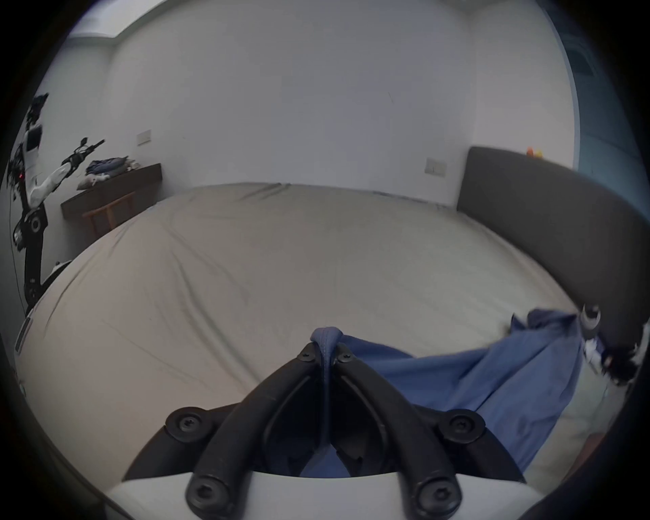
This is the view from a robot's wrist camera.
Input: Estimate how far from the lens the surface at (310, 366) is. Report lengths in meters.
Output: Its depth is about 0.083 m.
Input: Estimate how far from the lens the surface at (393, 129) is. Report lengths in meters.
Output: Its depth is about 0.971 m.
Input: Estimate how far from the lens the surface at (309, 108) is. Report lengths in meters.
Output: Its depth is about 0.901 m.
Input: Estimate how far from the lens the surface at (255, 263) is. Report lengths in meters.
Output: Its depth is about 0.401 m.
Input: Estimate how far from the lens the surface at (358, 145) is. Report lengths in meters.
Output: Its depth is about 1.032 m.
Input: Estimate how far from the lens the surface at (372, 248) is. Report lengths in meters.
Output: Its depth is about 0.499 m.
